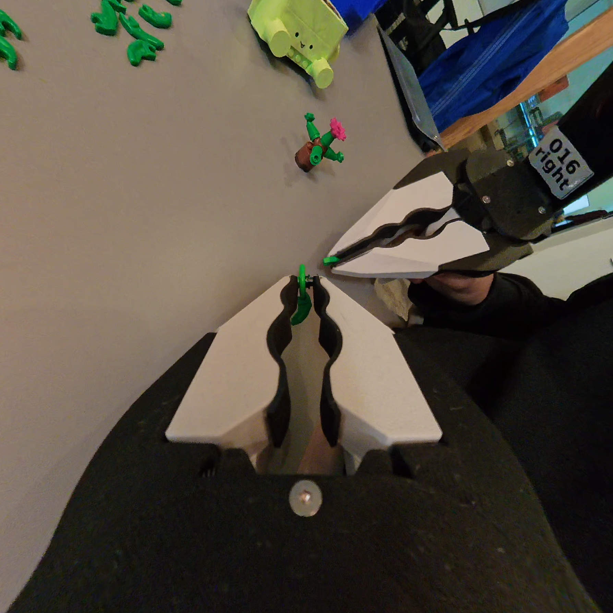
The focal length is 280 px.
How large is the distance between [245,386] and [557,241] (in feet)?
10.633

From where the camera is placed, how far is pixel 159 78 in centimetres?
14.5

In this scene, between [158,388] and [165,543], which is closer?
[165,543]

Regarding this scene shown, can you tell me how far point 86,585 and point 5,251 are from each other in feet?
0.324

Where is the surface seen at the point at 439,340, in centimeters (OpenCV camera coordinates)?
(12.3, 3.2, 25.1)

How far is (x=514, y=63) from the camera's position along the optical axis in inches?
61.17

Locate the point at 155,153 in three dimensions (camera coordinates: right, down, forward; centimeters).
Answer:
(-7.1, -7.2, 13.3)

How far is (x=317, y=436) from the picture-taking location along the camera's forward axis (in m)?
0.155

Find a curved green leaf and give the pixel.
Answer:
[301,310]

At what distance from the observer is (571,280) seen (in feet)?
7.953

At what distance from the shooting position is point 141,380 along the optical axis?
10.5 centimetres

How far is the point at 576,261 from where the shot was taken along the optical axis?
92.16 inches

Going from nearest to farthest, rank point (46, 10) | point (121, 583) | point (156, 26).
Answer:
1. point (121, 583)
2. point (46, 10)
3. point (156, 26)

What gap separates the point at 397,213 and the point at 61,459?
0.192m

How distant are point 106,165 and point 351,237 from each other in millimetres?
124

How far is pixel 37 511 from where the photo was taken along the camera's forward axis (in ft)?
0.261

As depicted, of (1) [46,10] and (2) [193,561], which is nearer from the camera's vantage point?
(2) [193,561]

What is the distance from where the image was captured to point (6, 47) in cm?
10.1
